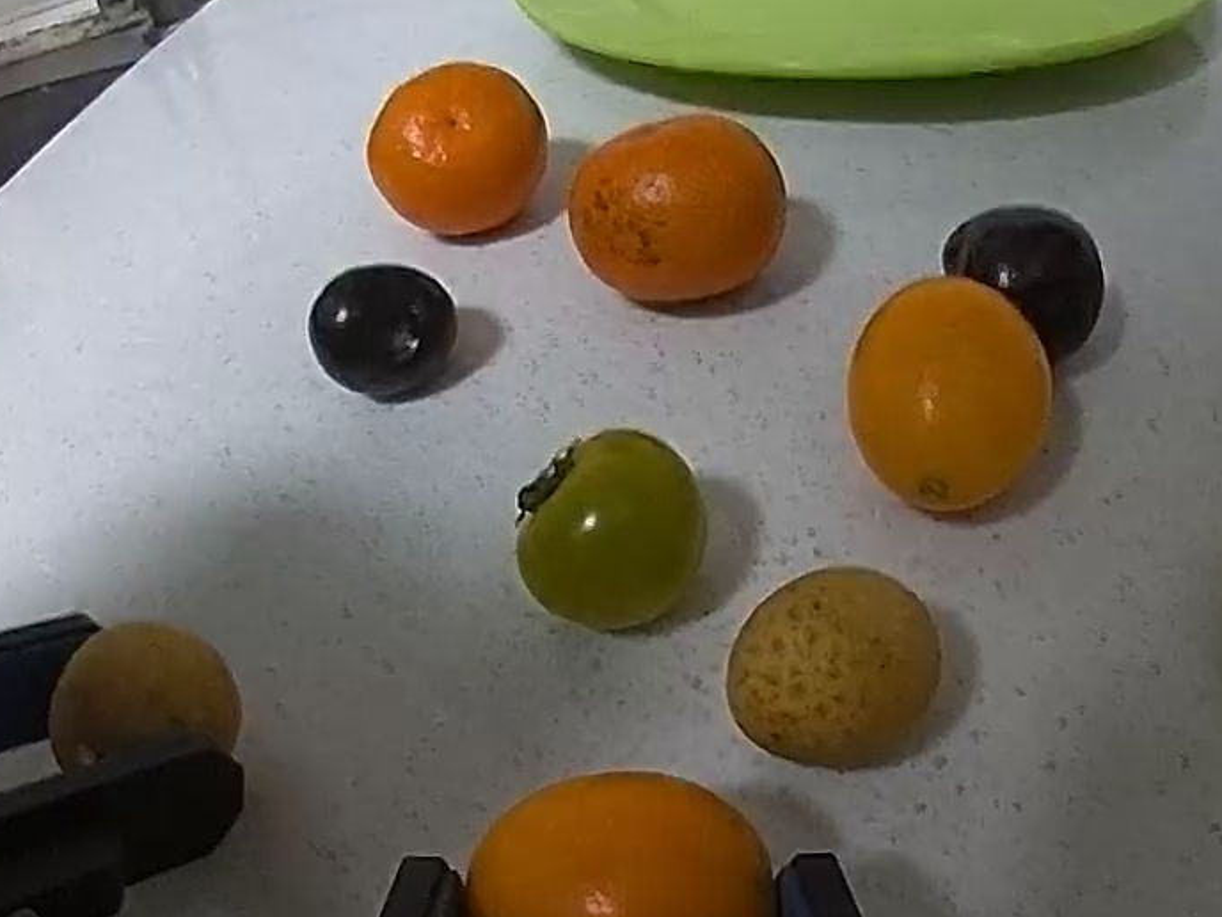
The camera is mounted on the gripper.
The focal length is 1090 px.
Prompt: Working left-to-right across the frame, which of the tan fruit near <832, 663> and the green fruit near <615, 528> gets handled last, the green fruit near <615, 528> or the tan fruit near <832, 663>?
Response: the tan fruit

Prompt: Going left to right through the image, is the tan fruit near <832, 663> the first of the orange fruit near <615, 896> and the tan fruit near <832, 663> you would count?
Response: no

